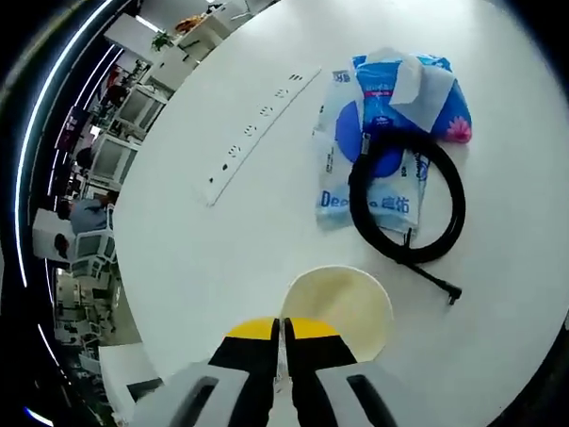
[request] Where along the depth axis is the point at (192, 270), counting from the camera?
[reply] 30.3 centimeters or so.
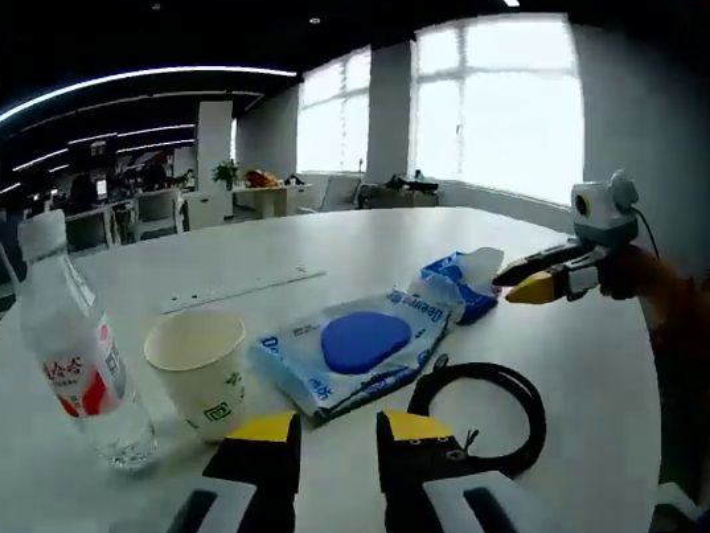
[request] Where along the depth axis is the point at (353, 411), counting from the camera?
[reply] 20.8 centimeters or so.
